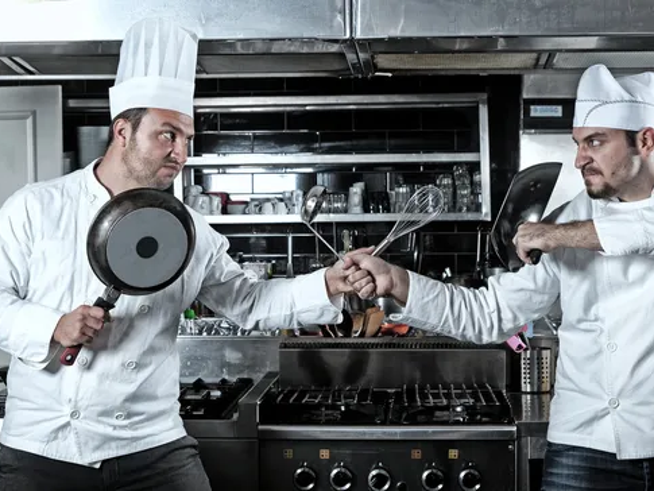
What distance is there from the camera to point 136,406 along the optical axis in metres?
2.04

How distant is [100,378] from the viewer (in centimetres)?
202

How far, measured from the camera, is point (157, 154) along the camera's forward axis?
206cm

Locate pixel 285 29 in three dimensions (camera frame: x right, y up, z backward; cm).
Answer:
(-11, 57, -236)

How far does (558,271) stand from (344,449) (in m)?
0.94

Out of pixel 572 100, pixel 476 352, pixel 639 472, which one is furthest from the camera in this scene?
pixel 572 100

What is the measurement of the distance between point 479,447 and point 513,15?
1293mm

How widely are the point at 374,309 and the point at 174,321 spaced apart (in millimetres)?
1391

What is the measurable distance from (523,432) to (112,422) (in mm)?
1302

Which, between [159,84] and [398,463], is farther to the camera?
[398,463]

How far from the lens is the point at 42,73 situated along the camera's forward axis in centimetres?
282

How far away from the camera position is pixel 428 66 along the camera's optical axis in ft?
9.17

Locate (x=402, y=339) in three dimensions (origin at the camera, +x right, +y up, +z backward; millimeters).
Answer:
(286, -355, -3375)

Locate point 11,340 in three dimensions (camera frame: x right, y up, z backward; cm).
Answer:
(-68, -20, -195)

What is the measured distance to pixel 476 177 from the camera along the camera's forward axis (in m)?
4.51

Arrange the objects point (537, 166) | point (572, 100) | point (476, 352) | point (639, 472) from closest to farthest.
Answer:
1. point (639, 472)
2. point (537, 166)
3. point (476, 352)
4. point (572, 100)

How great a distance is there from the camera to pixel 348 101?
4538mm

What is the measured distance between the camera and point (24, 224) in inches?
81.0

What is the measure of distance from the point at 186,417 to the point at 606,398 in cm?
132

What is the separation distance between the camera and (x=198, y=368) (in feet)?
11.4

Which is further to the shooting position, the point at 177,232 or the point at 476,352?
the point at 476,352

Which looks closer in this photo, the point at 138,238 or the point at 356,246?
the point at 138,238

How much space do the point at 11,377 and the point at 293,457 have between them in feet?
3.28
